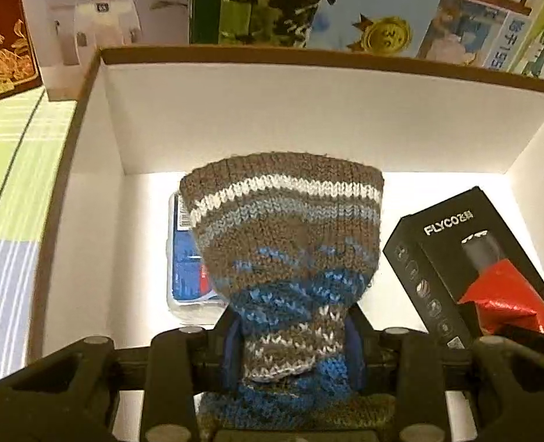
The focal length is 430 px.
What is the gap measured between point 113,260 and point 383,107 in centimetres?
20.6

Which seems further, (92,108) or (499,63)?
(499,63)

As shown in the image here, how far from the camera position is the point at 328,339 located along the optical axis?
0.430 ft

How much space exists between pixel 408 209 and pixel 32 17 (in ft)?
1.098

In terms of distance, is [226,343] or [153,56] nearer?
[226,343]

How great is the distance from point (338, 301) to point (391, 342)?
0.120ft

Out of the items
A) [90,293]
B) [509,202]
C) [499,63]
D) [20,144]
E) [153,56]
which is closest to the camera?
[90,293]

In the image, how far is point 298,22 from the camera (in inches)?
12.54

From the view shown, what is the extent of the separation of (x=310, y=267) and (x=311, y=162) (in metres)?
0.041

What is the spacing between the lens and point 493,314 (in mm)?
157

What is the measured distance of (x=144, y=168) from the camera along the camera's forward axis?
31.2cm

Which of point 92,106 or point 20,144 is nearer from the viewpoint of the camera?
point 92,106

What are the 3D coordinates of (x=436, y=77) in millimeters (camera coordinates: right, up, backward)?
(107, 94, -260)

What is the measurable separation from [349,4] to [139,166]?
204 millimetres

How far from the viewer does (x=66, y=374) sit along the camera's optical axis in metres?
0.085

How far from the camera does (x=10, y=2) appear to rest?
27.0 cm

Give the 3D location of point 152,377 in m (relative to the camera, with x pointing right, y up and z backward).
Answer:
(-0.024, -0.031, -0.081)

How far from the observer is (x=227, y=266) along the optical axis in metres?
0.145

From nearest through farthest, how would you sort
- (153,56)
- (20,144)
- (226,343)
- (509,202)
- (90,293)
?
(226,343) < (90,293) < (153,56) < (20,144) < (509,202)

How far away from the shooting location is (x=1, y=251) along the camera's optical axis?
269 mm

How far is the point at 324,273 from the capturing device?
5.61 inches

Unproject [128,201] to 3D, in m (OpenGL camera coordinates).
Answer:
(-0.104, 0.014, -0.302)

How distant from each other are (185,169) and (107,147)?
7.2cm
